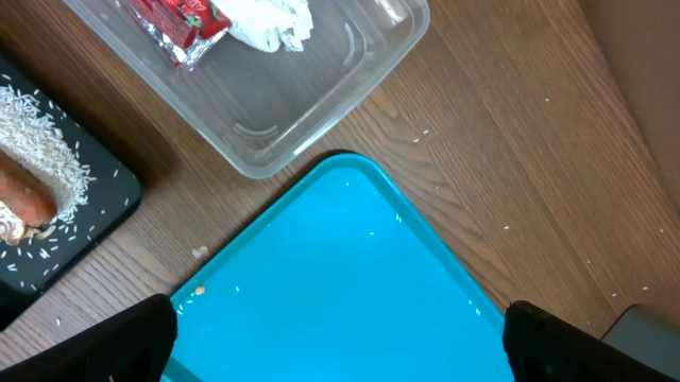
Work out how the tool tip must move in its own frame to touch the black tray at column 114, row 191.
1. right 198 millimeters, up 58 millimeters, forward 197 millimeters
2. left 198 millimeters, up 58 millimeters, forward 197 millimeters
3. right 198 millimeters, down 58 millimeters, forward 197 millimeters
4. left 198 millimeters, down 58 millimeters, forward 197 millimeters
4
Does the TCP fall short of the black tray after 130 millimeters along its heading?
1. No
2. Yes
2
